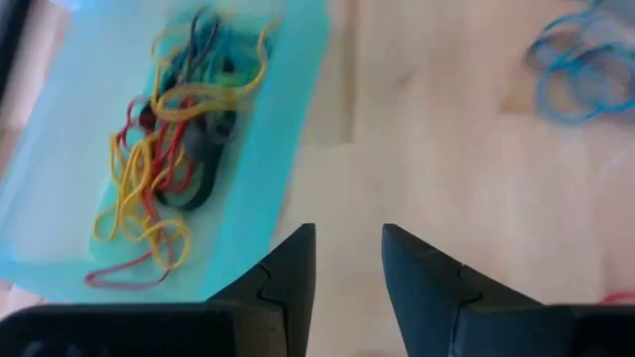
How deep is the shallow translucent green plastic bin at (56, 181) relative to the fingertips, in the gripper's pointing direction in millimeters? 183 millimetres
Lateral shift needed to align the end effector with the shallow translucent green plastic bin in millimeters? left: 259 millimetres
